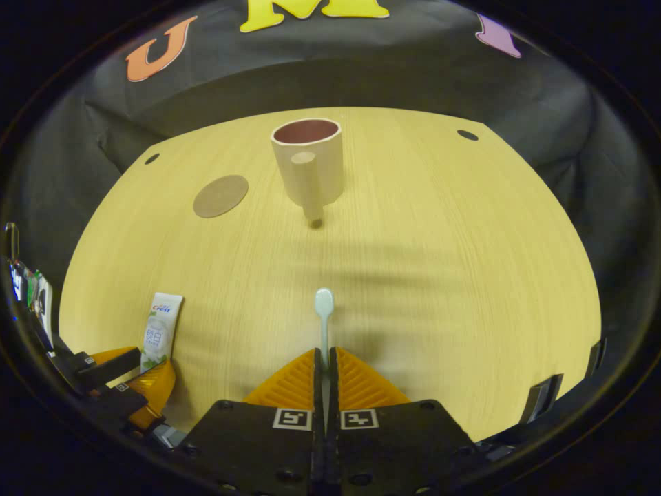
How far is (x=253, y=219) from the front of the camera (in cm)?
26.4

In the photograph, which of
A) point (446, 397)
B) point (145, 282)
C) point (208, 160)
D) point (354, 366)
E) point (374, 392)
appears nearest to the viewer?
point (374, 392)

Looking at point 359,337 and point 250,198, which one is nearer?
point 359,337

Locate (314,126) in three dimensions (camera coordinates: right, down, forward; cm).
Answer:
(-2.0, -17.2, 23.5)

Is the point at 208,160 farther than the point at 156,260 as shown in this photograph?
Yes

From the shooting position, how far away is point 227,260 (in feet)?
0.765

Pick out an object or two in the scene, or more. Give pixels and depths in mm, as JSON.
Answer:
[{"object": "slim toothbrush", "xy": [324, 313], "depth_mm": 153}]

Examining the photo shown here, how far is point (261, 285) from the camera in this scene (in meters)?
0.214

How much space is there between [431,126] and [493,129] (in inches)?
10.56

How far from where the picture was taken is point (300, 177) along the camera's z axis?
0.608 feet

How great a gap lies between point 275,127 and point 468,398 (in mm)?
612

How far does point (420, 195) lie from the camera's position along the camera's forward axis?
0.887 feet

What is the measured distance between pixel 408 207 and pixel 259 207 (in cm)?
19.0

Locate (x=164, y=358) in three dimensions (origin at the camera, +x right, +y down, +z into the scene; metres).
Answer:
(-0.175, 0.130, 0.153)

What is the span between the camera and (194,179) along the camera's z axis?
33.2 cm

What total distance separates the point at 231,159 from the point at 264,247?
24.9cm

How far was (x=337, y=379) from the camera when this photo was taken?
3.79 inches

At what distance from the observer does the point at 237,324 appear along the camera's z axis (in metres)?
0.191
